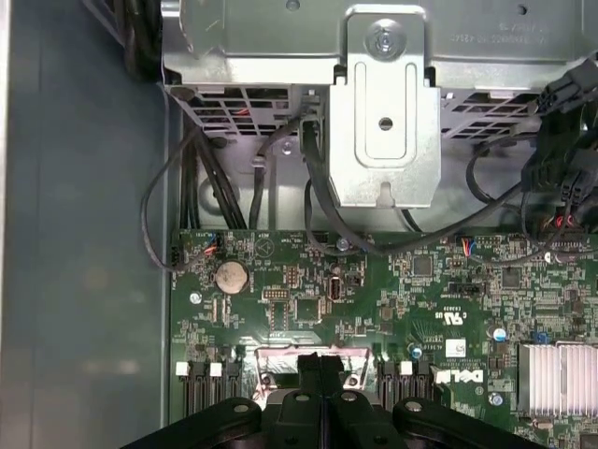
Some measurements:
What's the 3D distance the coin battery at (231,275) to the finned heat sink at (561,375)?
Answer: I get 21.9 centimeters.
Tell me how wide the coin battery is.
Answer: 2.2 centimeters, roughly.
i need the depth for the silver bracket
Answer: The silver bracket sits about 16.3 centimeters away.
